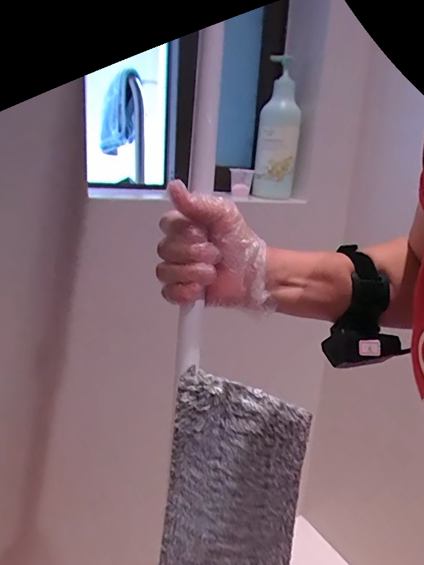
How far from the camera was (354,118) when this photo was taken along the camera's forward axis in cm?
94.4

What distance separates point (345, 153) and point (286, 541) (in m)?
0.870

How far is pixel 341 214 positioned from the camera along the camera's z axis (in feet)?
3.348

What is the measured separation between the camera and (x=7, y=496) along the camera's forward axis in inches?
33.13

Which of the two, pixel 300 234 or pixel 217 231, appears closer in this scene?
pixel 217 231

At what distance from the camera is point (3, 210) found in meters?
0.492

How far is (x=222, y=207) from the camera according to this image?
0.337m

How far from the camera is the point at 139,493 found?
101.3 centimetres

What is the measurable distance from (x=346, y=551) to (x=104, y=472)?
0.656 m

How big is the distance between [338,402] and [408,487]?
0.897 ft

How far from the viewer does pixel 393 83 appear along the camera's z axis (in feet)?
3.104

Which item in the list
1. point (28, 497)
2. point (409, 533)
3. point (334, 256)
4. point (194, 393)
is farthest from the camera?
point (409, 533)

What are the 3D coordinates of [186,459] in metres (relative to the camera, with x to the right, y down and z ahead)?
(-0.020, 0.141, 0.320)

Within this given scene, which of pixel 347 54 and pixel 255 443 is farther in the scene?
pixel 347 54

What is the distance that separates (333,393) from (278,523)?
855mm

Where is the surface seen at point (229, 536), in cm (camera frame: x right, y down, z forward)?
(1.4, 20.3, 32.2)

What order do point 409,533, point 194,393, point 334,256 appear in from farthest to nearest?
point 409,533 → point 334,256 → point 194,393

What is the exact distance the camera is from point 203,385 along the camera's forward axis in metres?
0.314

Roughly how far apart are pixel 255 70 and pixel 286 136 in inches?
6.90

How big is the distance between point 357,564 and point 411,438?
1.148ft

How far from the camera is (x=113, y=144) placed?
1150mm

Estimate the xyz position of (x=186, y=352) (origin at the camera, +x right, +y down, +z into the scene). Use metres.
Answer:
(-0.023, 0.062, 0.359)

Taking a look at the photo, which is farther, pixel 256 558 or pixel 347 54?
pixel 347 54
